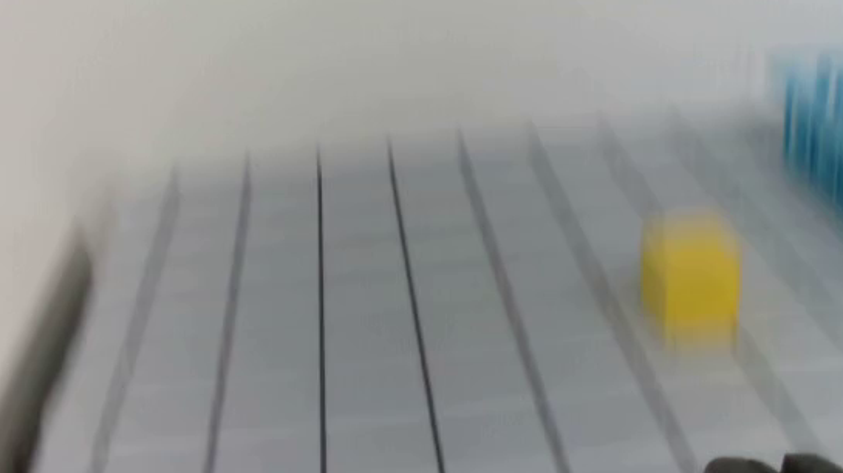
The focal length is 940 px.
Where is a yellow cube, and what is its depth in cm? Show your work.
Position in the image: (690, 272)
Opposite edges: (641, 280), (741, 280)
Apparent size = 741 - 641 = 100 px
Actual size ≈ 4.7 cm
Depth = focal length · actual size / apparent size = 940 · 4.7 / 100 = 44.2 cm
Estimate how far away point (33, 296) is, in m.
0.589
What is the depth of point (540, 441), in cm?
39.9
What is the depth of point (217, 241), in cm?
58.0
